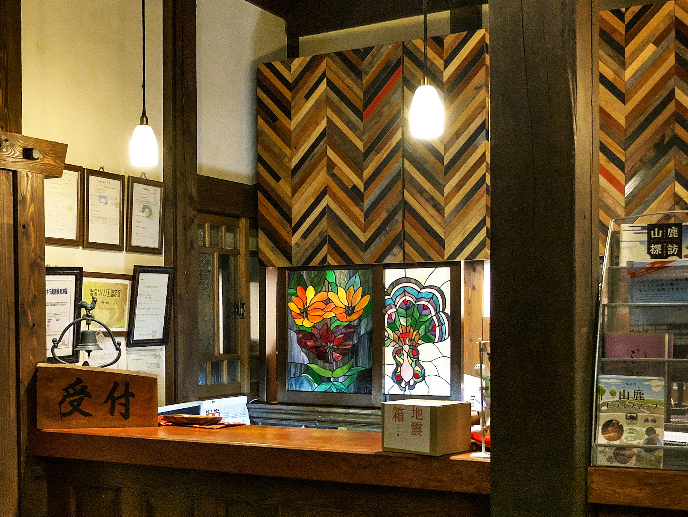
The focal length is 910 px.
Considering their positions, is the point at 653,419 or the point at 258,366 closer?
the point at 653,419

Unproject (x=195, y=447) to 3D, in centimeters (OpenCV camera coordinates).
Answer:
(-50, 64, 302)

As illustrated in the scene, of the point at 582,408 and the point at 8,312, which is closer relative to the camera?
the point at 582,408

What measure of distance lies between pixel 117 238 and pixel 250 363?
1401 mm

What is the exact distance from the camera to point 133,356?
468 cm

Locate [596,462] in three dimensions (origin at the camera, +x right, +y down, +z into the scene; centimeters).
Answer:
(68, 55, 243)

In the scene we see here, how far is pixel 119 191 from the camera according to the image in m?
4.69

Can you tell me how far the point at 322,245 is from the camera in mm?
5448

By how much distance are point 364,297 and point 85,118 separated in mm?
1853

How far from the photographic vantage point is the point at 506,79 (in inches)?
98.1

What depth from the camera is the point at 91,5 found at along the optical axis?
4.64 m

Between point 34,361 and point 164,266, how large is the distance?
157cm

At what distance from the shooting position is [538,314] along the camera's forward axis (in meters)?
2.41

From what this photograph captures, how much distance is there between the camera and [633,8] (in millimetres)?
4797

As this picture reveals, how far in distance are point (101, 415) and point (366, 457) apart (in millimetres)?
1208

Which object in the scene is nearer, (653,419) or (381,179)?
(653,419)

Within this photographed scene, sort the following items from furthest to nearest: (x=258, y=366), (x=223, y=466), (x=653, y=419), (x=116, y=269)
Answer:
(x=258, y=366) > (x=116, y=269) > (x=223, y=466) > (x=653, y=419)

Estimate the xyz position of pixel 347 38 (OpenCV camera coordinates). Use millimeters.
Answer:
(20, -1396, 6021)

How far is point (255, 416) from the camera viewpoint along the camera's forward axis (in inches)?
218

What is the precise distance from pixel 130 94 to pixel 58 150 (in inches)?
52.4

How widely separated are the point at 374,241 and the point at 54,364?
2304 mm

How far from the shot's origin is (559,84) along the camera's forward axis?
2.42 metres

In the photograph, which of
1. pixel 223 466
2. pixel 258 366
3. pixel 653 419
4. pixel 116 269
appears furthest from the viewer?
pixel 258 366
